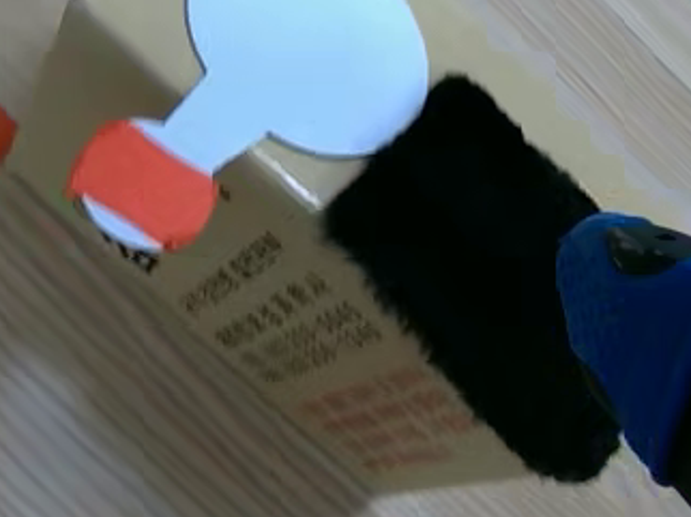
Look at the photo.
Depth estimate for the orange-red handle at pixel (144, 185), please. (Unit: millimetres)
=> Looks like 181 millimetres.
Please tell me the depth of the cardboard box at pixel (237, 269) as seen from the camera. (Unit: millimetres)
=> 237 millimetres from the camera.
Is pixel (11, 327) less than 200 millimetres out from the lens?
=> No
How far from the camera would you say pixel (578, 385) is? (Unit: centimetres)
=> That's 21.4 centimetres.
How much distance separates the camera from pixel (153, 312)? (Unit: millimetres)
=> Its depth is about 283 millimetres.
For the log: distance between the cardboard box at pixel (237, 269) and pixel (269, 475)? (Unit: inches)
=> About 3.4 inches apart.
